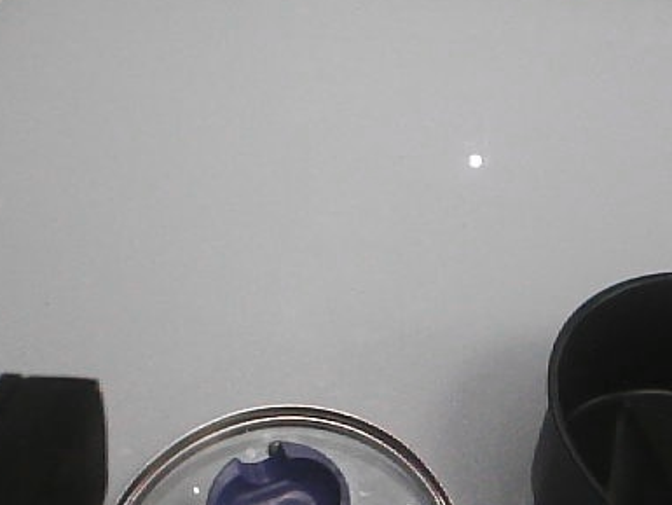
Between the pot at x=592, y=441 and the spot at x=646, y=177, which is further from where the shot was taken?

the spot at x=646, y=177

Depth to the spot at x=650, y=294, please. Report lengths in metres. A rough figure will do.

0.42 metres

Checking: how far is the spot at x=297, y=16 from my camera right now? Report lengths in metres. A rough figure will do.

0.76 metres

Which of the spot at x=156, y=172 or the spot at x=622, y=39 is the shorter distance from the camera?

the spot at x=156, y=172

